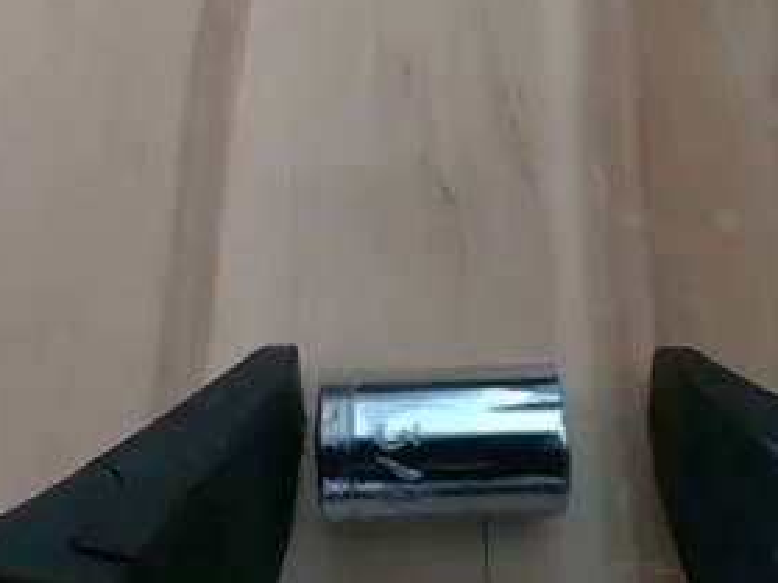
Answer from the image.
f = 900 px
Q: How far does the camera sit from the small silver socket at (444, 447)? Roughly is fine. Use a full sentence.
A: Relative to the camera, the small silver socket at (444, 447) sits at a depth of 9 cm.
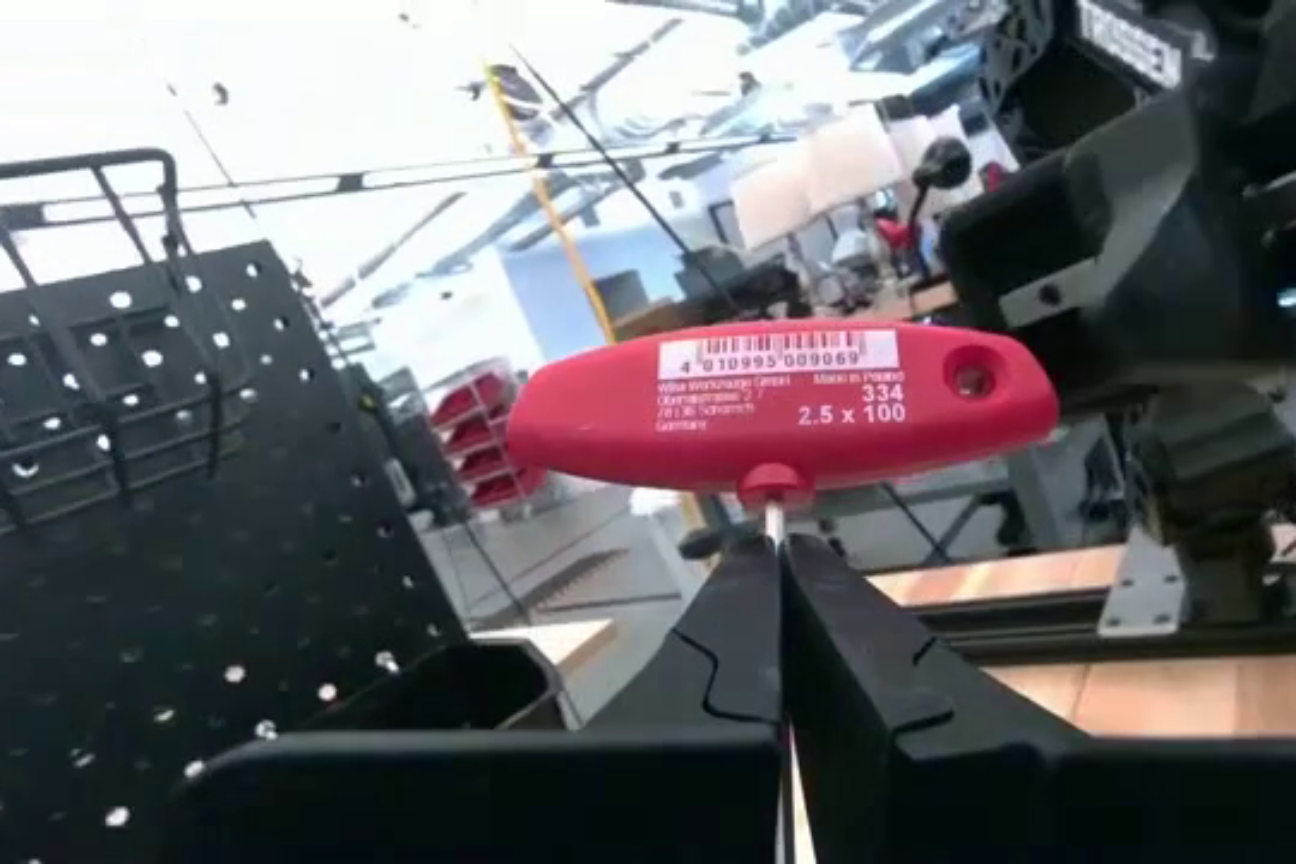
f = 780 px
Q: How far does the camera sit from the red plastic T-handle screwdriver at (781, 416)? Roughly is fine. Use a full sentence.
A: Relative to the camera, the red plastic T-handle screwdriver at (781, 416) sits at a depth of 11 cm.
